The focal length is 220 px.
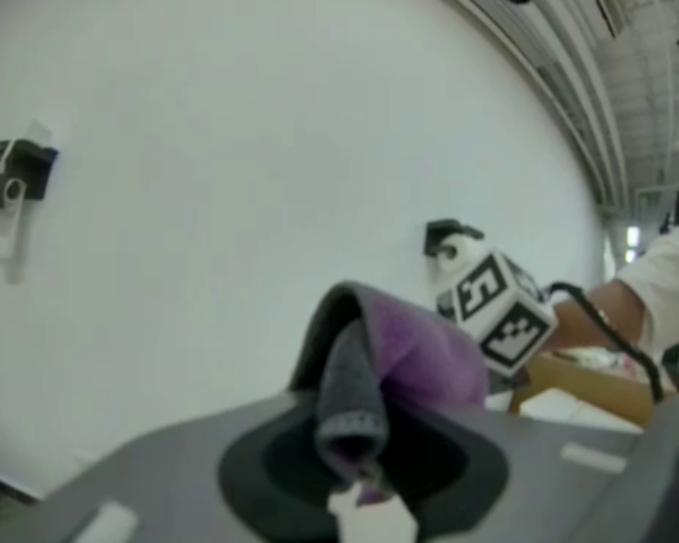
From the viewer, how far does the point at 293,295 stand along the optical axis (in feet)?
1.55

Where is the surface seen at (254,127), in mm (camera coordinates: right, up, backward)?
(-186, 310, -420)

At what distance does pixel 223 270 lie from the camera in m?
0.42

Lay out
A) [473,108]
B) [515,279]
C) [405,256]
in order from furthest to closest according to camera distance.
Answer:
[473,108] → [405,256] → [515,279]

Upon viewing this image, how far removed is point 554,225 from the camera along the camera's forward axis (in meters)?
1.07

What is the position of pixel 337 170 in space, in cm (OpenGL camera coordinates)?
(-0.7, 23.8, -49.7)

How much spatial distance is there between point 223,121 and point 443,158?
63.0 cm

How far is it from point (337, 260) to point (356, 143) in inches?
11.79

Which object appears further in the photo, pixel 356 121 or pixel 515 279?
pixel 356 121

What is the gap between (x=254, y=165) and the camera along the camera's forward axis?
1.401ft

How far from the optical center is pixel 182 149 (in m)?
0.37

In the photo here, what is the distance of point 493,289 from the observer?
0.16 metres

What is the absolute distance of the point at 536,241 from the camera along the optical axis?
0.94m

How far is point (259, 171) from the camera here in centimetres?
43.1

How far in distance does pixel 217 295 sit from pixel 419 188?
0.58m

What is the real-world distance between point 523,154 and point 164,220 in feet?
4.91

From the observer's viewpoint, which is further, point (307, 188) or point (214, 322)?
point (307, 188)

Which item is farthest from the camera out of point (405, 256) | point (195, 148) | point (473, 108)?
point (473, 108)

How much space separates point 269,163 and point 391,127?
36.0cm

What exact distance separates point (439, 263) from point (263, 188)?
20.56 inches

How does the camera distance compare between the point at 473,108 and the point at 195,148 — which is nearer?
the point at 195,148

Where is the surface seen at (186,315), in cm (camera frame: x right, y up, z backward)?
(-30.3, -8.4, -39.1)

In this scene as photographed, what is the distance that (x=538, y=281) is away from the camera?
3.182ft
